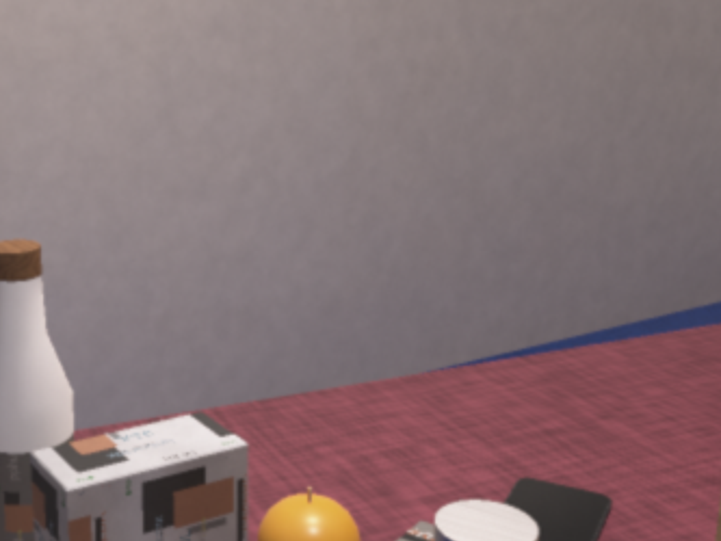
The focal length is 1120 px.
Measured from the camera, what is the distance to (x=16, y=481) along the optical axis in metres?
0.630

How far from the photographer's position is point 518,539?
0.340m

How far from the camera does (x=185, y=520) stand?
492 mm

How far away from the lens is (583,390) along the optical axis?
106.9cm

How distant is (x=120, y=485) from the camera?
46.6 cm

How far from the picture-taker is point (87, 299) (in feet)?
9.158
